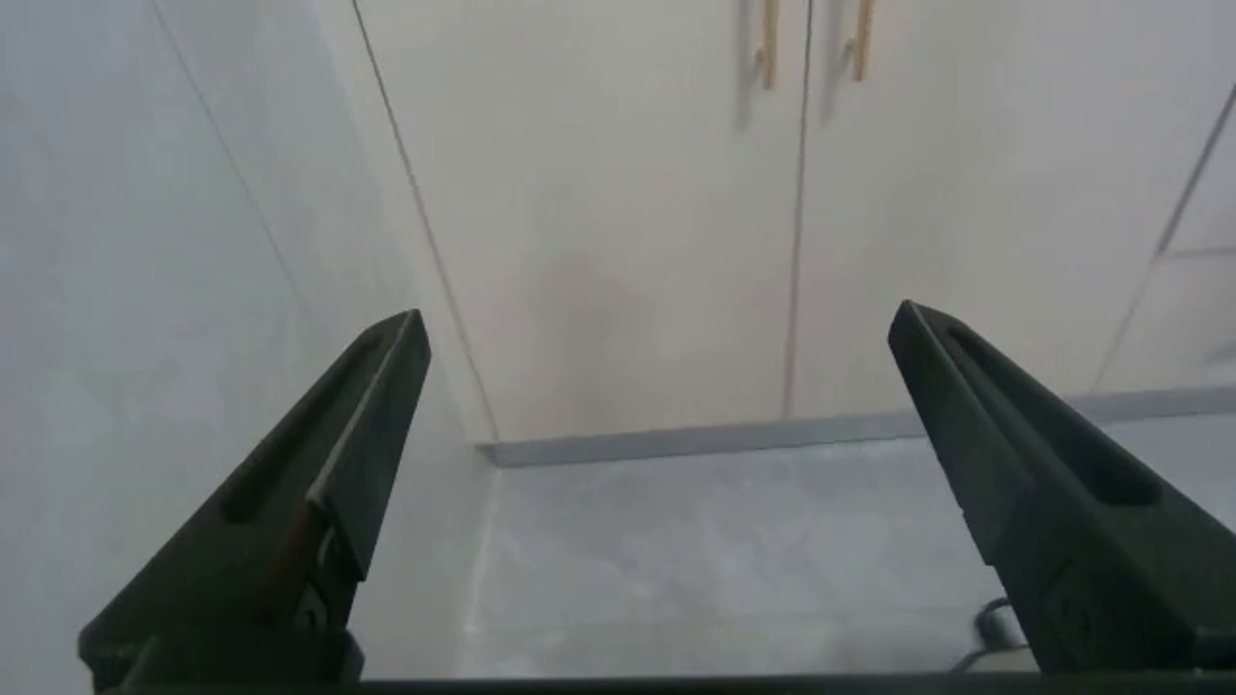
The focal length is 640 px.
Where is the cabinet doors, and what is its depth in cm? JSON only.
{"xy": [638, 194], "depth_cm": 64.6}
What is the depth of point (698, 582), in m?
0.796
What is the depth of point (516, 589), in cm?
80.5
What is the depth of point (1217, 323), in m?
0.760
